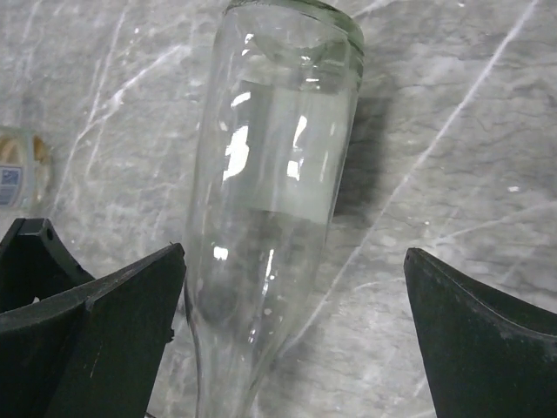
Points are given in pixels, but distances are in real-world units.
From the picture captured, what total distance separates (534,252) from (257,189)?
148mm

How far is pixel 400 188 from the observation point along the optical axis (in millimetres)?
221

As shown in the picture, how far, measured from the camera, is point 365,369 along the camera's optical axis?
23.5 cm

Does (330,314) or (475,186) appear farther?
(330,314)

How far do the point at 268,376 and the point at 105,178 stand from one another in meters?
0.229

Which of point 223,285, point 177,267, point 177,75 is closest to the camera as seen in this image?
point 177,267

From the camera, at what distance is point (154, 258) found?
130mm

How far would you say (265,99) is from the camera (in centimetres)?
18.7

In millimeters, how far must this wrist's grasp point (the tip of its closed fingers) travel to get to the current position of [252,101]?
83

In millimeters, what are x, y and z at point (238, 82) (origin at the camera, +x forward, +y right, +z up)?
(190, -20, 63)

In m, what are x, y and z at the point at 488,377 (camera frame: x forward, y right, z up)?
(0.076, 0.045, -0.036)

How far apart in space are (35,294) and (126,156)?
0.466 feet

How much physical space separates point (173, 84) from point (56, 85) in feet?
0.538

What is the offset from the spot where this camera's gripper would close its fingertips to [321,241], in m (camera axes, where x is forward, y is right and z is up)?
(0.053, 0.018, 0.001)

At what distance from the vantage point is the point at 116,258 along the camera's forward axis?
355 millimetres

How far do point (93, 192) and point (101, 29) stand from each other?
152 mm

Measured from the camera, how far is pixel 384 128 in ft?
0.741

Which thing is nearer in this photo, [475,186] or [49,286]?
[475,186]

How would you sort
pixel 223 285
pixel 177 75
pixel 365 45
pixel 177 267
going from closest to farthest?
pixel 177 267 < pixel 223 285 < pixel 365 45 < pixel 177 75

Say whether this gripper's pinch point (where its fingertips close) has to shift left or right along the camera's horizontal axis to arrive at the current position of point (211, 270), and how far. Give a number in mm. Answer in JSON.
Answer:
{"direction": "left", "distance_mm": 42}

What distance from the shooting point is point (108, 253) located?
1.183ft

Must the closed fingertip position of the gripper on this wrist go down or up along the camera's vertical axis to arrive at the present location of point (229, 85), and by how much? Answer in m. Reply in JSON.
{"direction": "up", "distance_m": 0.080}

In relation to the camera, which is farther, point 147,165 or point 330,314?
point 147,165

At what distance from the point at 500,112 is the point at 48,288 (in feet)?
0.937

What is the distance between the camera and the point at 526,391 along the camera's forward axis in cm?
6.3

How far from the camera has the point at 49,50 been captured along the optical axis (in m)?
0.401

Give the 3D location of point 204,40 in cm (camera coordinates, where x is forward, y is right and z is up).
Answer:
(29.6, -5.6, 13.0)
